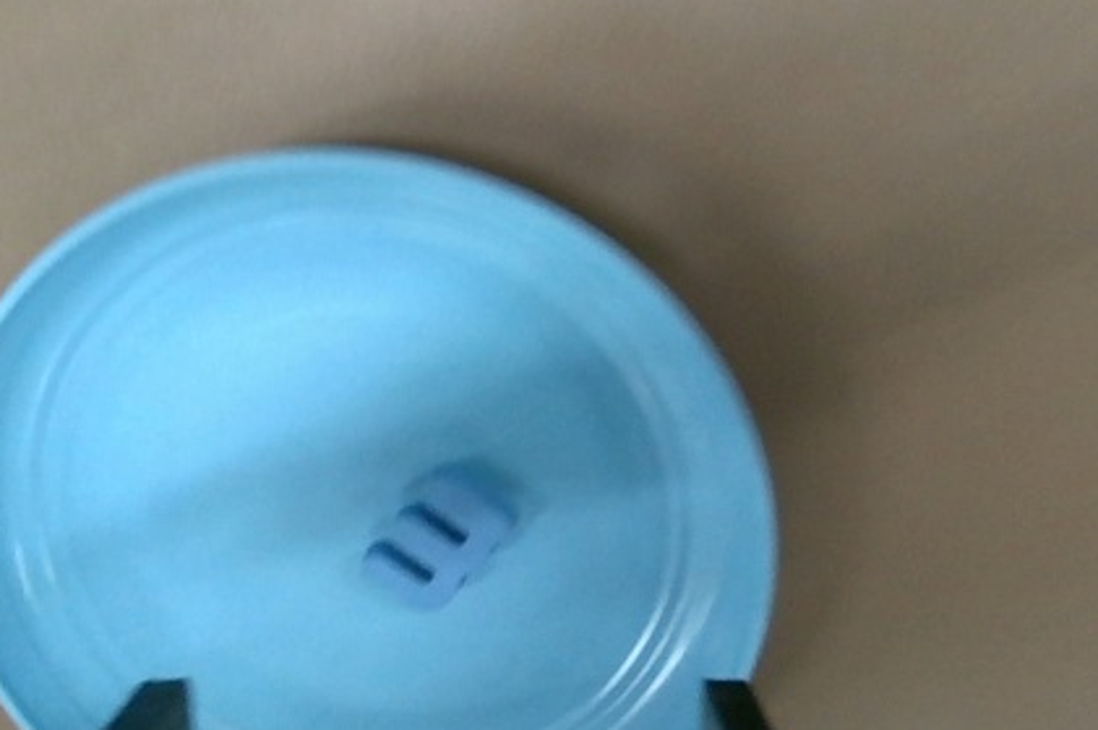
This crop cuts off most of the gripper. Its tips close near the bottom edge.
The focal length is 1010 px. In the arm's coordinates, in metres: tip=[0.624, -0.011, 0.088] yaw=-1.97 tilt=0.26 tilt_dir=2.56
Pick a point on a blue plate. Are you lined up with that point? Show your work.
Blue plate: at (139, 400)
Going straight down, the gripper lands at: (485, 467)
Error right in the picture ≈ -0.084 m
Error up in the picture ≈ 0.018 m
Picture right, in the arm's axes = (cos(yaw), sin(yaw)) = (cos(-1.97), sin(-1.97)) = (-0.389, -0.921)
Picture up, in the arm's axes = (-sin(yaw), cos(yaw)) = (0.921, -0.389)
Move = error right × picture right + error up × picture up = -0.084 × (-0.389, -0.921) + 0.018 × (0.921, -0.389) = (0.049, 0.070) m
Target = tip + move = (0.624, -0.011) + (0.049, 0.070) = (0.673, 0.059) m
Distance to move = √(0.049² + 0.070²) = 0.085 m
Lined up (within 0.02 m)? 0.085 ≥ 0.02, so no
